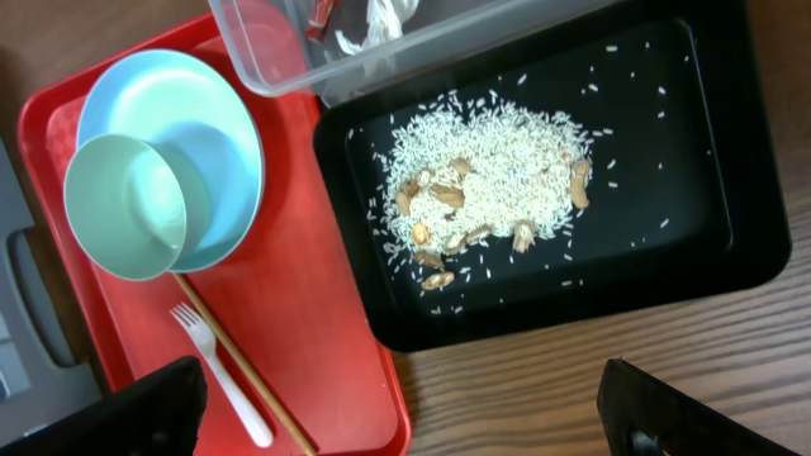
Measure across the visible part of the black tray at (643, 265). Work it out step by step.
Real size ≈ 27.3 cm
Opposite edges: (335, 211), (767, 129)
Size in the image = √((767 − 335)² + (211 − 129)²) = 440 px
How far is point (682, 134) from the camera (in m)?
0.274
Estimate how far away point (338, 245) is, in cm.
34.4
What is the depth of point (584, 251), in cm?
30.0
